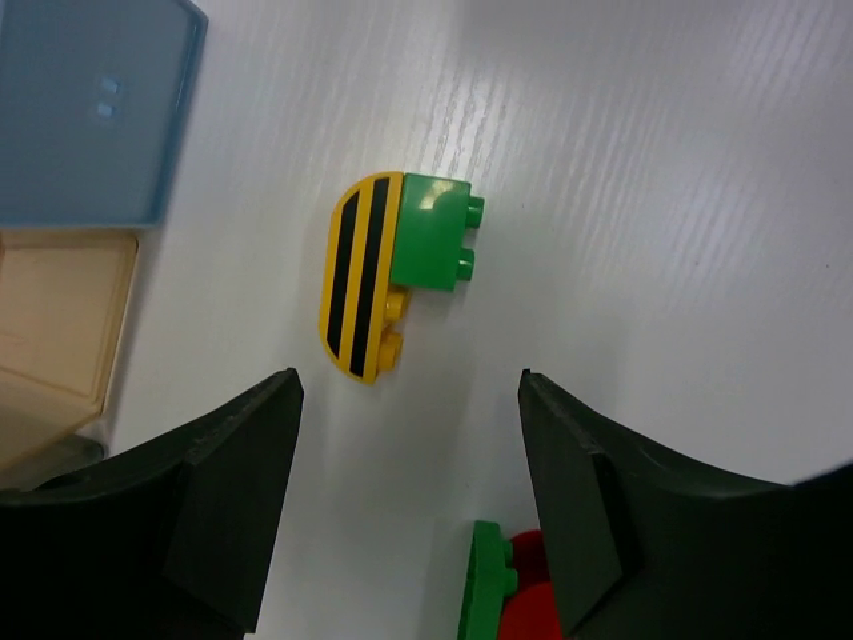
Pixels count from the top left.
Robot gripper fingers open to 3 centimetres: is the green lego at pixel column 436, row 230 too wide to fit between them?
A. No
B. Yes
=> A. No
Judging by the photo, is the blue bin at pixel column 88, row 107 more to the left or more to the right than the green lego at pixel column 436, row 230?
A. left
B. right
=> A. left
Could you work out how the green lego at pixel column 436, row 230 must move to reach the red lego at pixel column 527, row 594, in terms of the camera's left/right, up/down and forward/back?
A. 2.9 centimetres to the right, then 11.3 centimetres up, then 1.7 centimetres forward
B. 2.9 centimetres to the right, then 11.3 centimetres down, then 1.7 centimetres forward
C. 2.9 centimetres to the left, then 11.3 centimetres down, then 1.7 centimetres forward
D. 2.9 centimetres to the left, then 11.3 centimetres up, then 1.7 centimetres forward
=> B. 2.9 centimetres to the right, then 11.3 centimetres down, then 1.7 centimetres forward
The green lego at pixel column 436, row 230 remains still. In the picture, must the blue bin at pixel column 88, row 107 travel down or up to get to it?
A. up
B. down
=> B. down
